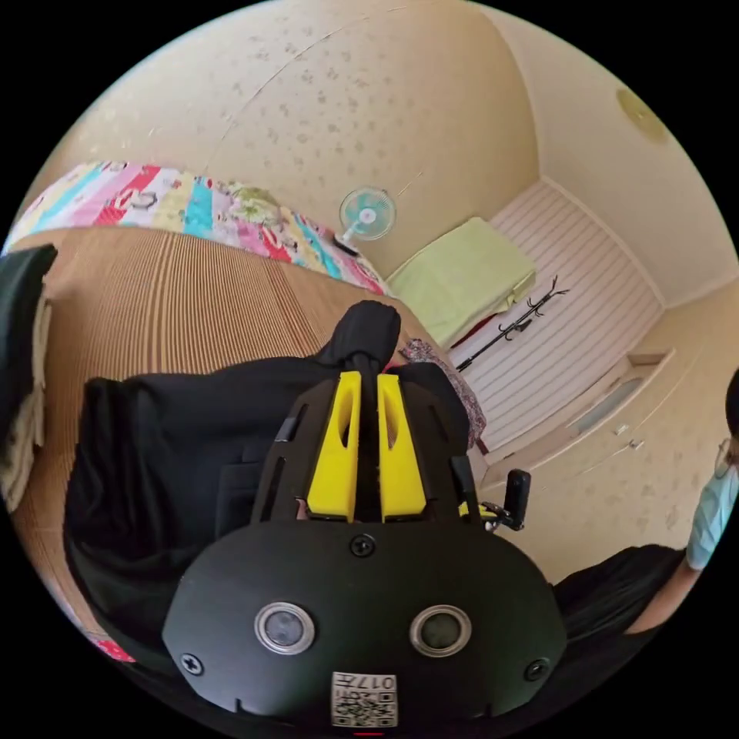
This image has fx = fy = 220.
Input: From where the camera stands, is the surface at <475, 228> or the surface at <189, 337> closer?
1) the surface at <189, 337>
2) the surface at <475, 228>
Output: 1
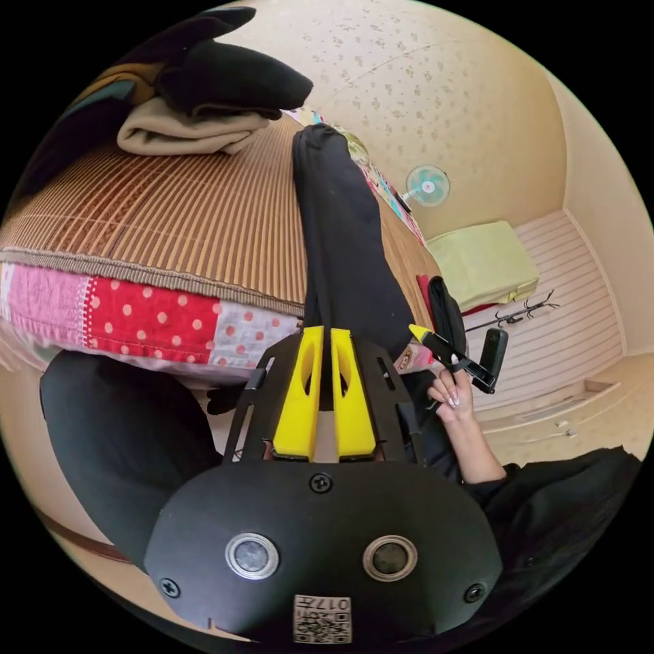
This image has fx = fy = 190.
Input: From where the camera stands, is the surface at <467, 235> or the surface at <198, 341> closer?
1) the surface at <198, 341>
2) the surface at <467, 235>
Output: 1
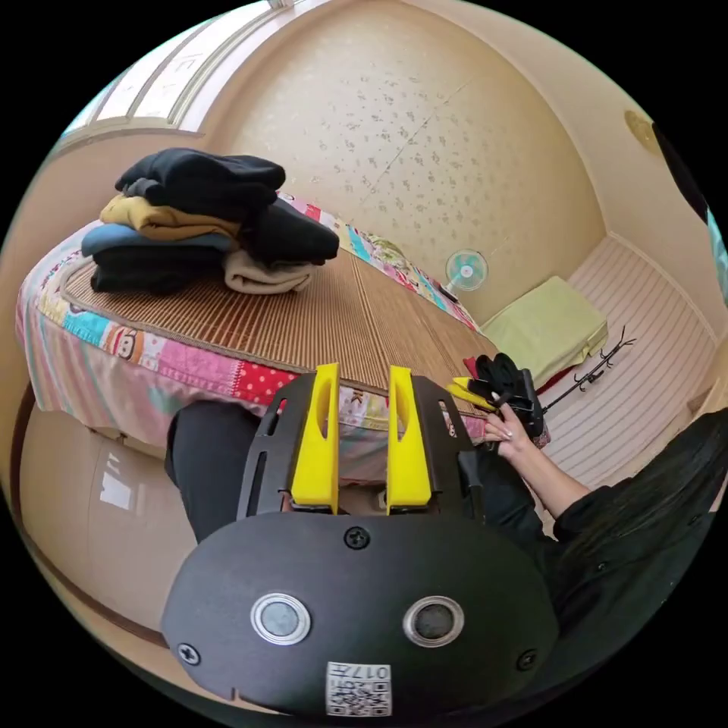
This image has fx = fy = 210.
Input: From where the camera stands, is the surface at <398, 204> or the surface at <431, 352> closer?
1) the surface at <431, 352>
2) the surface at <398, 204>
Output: 1
